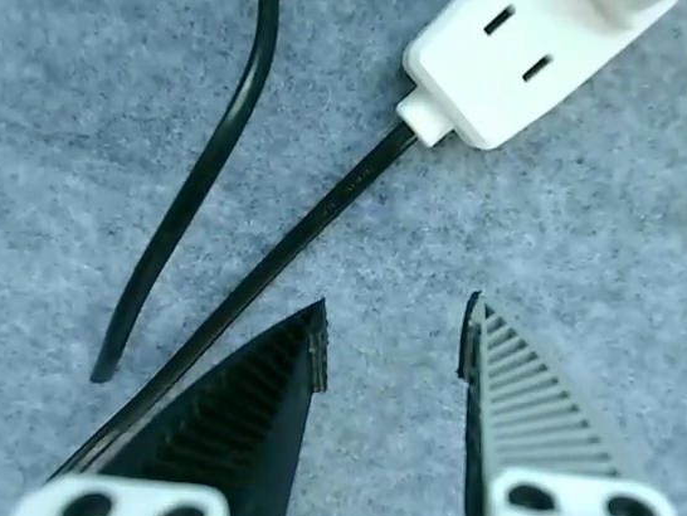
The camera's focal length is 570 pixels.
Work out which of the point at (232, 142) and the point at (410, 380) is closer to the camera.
the point at (232, 142)

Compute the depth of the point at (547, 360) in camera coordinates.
0.105 meters

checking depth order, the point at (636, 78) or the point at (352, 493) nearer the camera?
the point at (636, 78)

